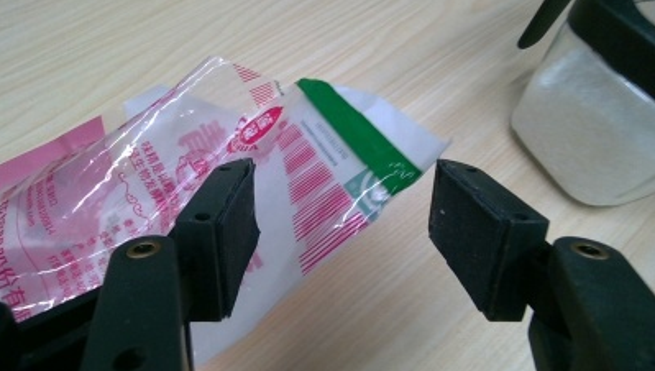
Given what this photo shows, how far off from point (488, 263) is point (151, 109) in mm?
137

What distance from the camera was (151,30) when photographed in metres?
0.272

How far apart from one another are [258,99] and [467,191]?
0.108 meters

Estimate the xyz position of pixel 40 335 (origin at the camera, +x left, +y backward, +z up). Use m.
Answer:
(0.050, -0.060, -0.026)

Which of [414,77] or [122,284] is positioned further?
[414,77]

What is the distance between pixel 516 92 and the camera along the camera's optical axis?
0.223m

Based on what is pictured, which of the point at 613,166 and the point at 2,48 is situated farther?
the point at 2,48

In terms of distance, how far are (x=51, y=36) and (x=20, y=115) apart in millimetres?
85

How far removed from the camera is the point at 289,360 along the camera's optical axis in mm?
149

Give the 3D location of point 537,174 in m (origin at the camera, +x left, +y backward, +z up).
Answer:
(-0.112, -0.191, 0.006)

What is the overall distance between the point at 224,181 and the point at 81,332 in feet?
0.137

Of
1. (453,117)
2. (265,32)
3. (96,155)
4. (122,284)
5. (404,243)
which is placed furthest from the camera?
(265,32)

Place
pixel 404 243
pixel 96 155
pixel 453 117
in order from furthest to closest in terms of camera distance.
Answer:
pixel 453 117
pixel 404 243
pixel 96 155

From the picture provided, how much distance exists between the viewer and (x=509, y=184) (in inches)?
7.44

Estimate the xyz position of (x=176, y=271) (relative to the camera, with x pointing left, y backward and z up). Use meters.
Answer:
(0.028, -0.064, -0.016)

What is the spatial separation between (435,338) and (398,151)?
86mm

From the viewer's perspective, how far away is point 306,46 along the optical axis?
254mm

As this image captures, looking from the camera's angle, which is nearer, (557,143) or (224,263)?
(224,263)

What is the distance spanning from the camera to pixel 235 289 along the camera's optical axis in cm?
8.3

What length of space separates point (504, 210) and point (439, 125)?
5.70 inches

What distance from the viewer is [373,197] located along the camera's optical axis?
0.113 meters

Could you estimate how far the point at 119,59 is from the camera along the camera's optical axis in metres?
0.255

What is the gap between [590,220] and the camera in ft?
0.578
